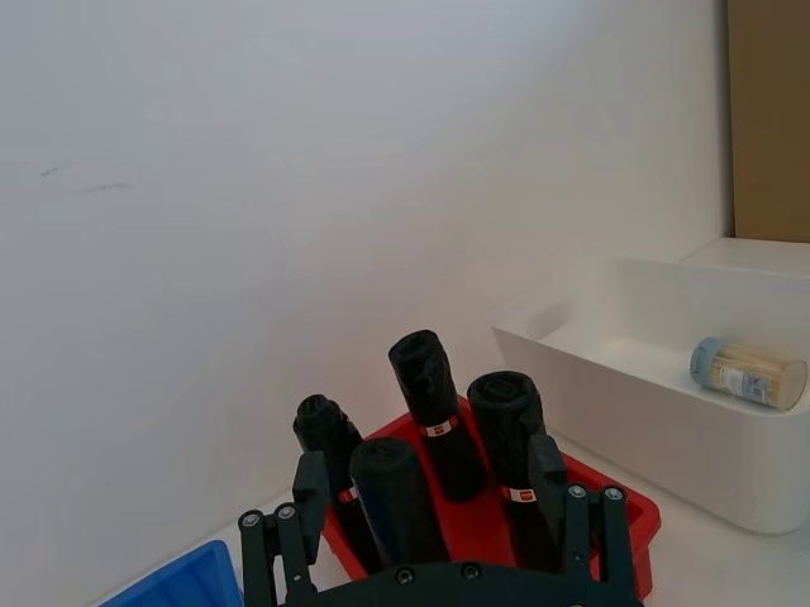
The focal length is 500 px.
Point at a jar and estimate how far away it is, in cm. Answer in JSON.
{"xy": [749, 374], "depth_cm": 44.4}
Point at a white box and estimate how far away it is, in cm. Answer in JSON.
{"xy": [606, 401], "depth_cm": 40.5}
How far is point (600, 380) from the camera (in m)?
0.398
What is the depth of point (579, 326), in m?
0.593
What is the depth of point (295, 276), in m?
0.503
